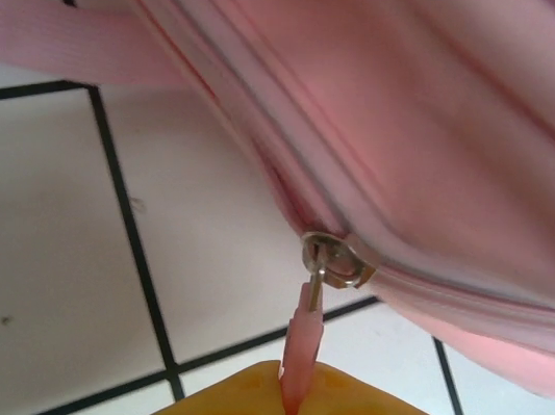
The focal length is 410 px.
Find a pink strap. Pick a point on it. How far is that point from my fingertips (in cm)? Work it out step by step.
Where the fingertips would meet: pixel (285, 386), depth ≈ 9.4 cm
Pink strap: pixel (0, 23), depth ≈ 12.9 cm
Ahead = object depth - fingertip depth = 12.9 - 9.4 = 3.5 cm
Right of the fingertips ≈ -9.0 cm
Down from the fingertips ≈ -10.2 cm
Straight-line distance = sqrt(ahead^2 + right^2 + down^2) = sqrt(3.5^2 + (-9.0)^2 + (-10.2)^2) = 14.0 cm
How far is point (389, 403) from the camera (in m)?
0.072
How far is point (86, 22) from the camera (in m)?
0.136
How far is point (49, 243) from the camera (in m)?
0.128
